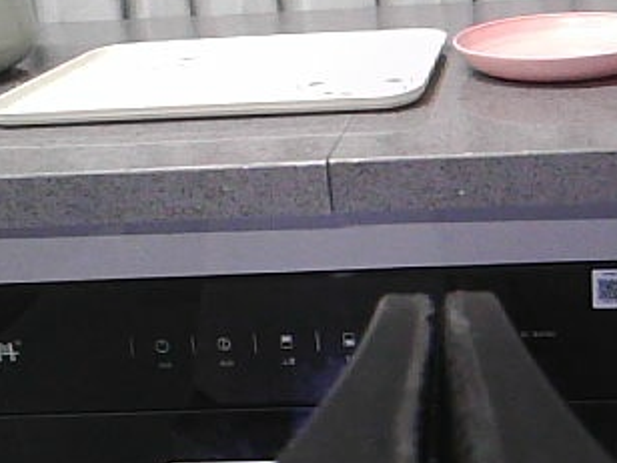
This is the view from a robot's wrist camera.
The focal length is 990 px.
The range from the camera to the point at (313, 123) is 78 centimetres.
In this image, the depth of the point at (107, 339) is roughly 80 centimetres.
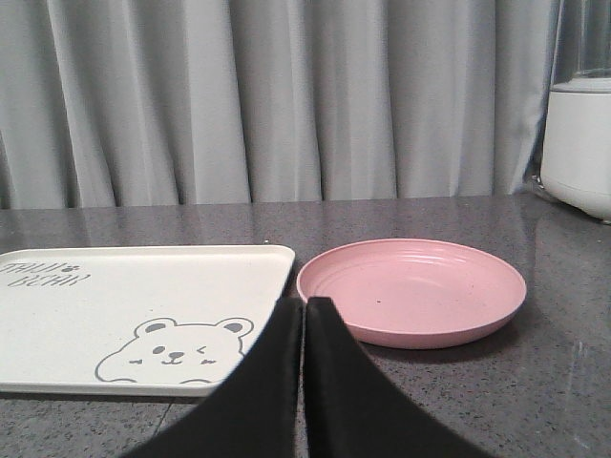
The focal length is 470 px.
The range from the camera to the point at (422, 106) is 78 centimetres.
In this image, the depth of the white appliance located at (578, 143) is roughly 62 centimetres.
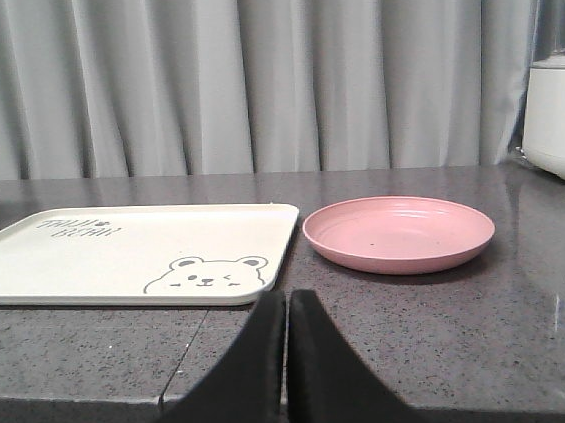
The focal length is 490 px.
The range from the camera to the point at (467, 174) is 84 centimetres.
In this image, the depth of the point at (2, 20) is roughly 95 centimetres.
